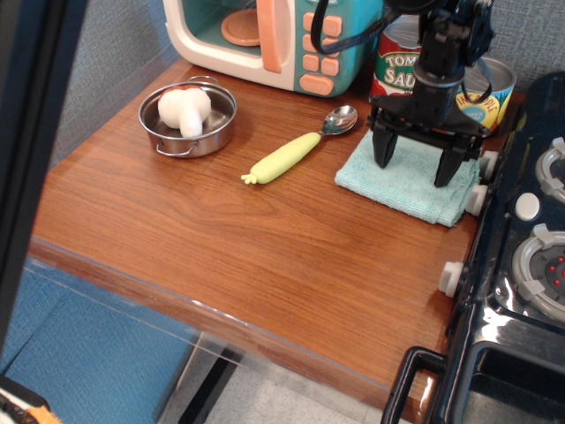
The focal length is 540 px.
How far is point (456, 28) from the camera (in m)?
0.39
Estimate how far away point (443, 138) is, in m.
0.46
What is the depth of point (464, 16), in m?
0.35
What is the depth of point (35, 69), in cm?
14.3
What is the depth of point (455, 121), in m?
0.45
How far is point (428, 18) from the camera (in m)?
0.40
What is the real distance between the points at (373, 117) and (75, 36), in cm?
36.0
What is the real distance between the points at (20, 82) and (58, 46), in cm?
1.4
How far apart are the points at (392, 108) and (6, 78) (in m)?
0.36
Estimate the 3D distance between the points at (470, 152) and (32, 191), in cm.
37.4
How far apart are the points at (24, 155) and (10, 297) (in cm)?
4.9
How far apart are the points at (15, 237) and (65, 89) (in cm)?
4.7
